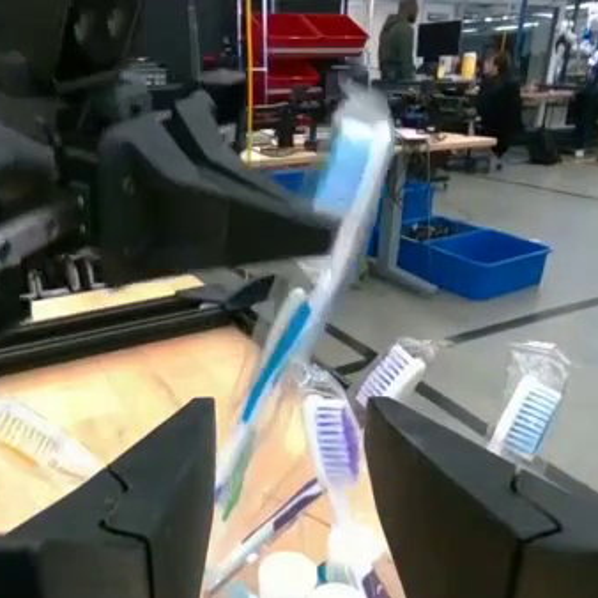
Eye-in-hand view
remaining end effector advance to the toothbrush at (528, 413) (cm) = 9.4
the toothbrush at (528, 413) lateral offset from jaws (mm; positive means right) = 101
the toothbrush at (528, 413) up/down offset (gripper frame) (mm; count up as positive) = -53
